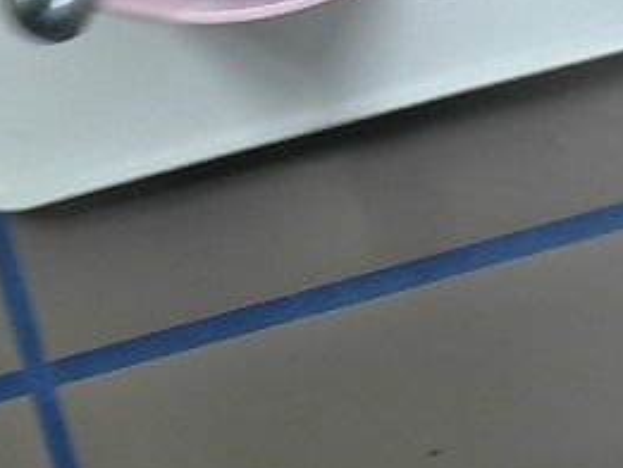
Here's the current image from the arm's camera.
Prompt: 20 cm: is the surface at (528, 72) farther than that from the camera?
Response: yes

Prompt: What's the depth of the surface at (328, 165) in this frame?
Response: Measured from the camera, the surface at (328, 165) is 41.2 cm away.

Prompt: How far from the camera would you say the surface at (387, 347) is?
Response: The surface at (387, 347) is at a depth of 41.4 cm.

Prompt: Any idea how far the surface at (414, 349) is from the surface at (528, 72)?
Response: The surface at (528, 72) lies at a distance from the surface at (414, 349) of about 10.7 cm.

